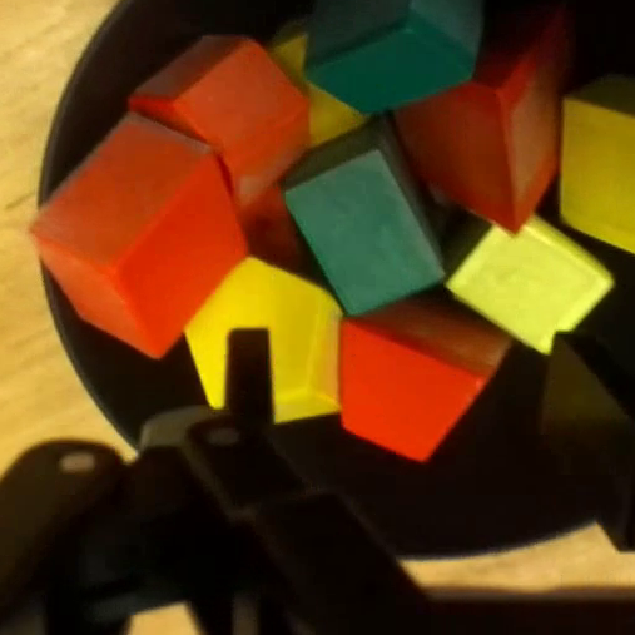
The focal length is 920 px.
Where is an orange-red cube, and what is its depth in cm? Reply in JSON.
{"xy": [412, 386], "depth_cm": 23.9}
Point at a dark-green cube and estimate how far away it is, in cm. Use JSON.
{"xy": [395, 9], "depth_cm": 18.7}
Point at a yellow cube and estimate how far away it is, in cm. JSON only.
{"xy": [631, 168], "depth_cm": 21.5}
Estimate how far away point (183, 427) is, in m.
0.131
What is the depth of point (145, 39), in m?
0.203
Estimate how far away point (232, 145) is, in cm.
21.0
